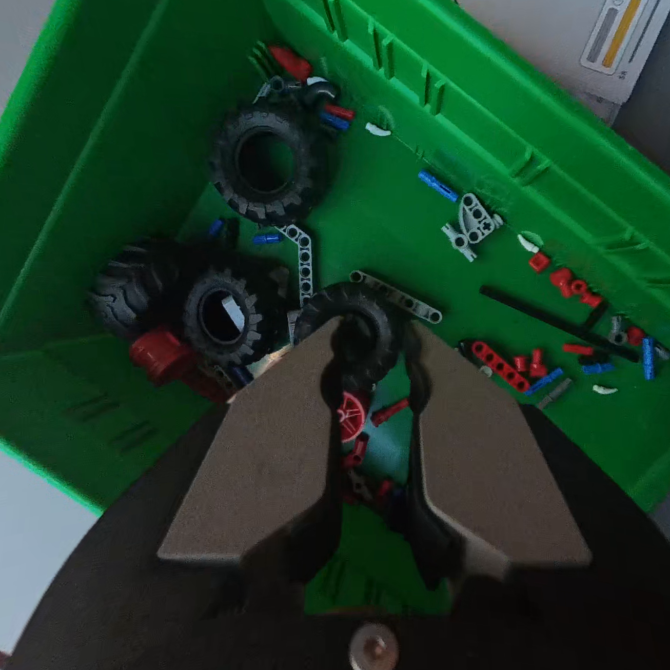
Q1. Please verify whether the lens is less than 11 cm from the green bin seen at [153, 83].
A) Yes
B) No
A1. B)

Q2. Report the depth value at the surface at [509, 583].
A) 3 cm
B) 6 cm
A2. B)

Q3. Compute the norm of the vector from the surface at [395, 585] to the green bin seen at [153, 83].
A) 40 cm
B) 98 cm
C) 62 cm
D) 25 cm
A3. D)

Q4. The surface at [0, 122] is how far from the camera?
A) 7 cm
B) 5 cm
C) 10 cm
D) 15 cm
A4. D)

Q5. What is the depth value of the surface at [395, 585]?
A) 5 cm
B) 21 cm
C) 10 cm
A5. B)

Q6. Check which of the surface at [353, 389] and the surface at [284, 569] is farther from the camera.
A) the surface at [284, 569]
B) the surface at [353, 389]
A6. B)

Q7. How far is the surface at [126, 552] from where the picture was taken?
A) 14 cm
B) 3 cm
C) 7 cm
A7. C)

